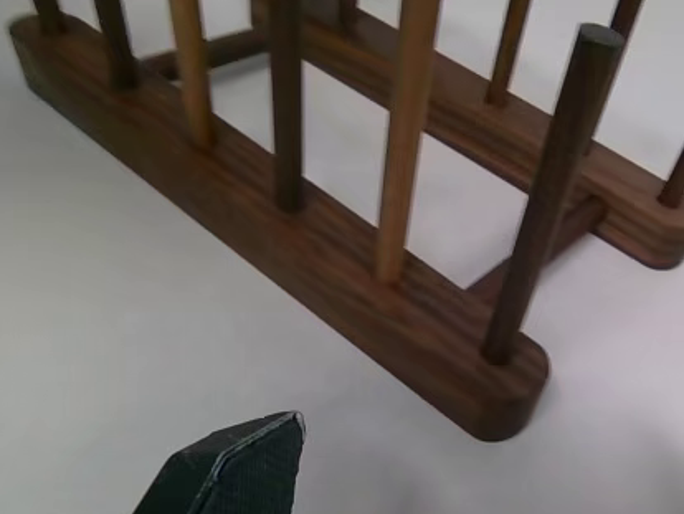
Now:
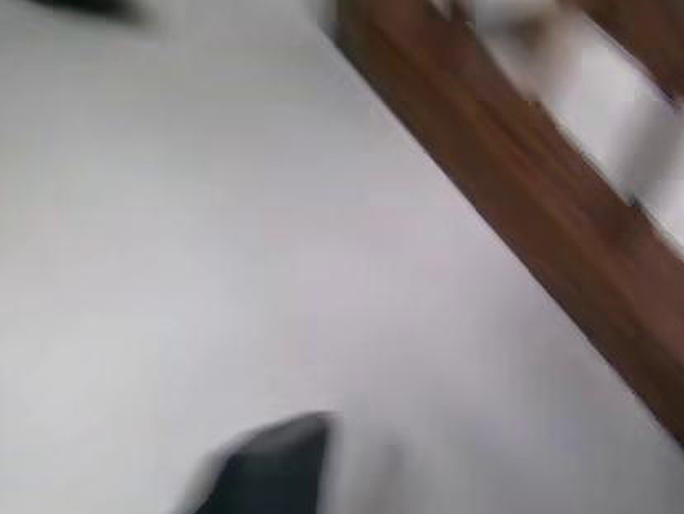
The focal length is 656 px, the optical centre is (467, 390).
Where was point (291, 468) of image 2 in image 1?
on the gripper
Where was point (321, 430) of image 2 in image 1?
on the gripper
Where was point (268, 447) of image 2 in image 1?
on the gripper
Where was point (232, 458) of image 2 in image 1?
on the gripper
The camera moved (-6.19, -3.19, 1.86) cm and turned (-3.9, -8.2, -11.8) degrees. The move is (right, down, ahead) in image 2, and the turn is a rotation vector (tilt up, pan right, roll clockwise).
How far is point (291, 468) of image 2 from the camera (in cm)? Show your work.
In image 1: it moves with the camera, so can't triangulate
Depth by eye ≈ 8.2 cm
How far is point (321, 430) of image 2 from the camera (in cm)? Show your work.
In image 1: it moves with the camera, so can't triangulate
Depth by eye ≈ 9.5 cm
